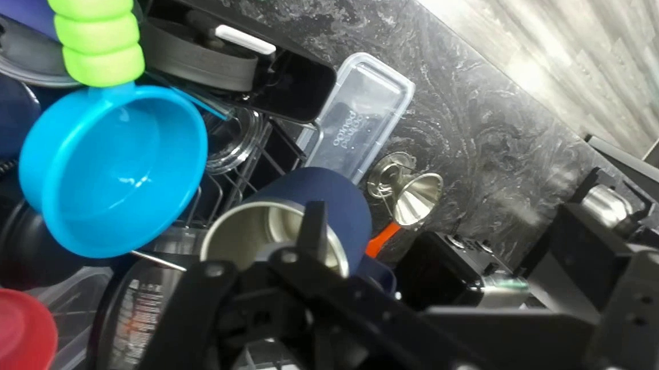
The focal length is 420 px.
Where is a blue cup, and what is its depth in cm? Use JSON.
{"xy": [115, 146], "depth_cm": 30.5}
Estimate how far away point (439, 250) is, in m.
0.939
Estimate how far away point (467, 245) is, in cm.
100.5
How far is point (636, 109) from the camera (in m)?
3.744
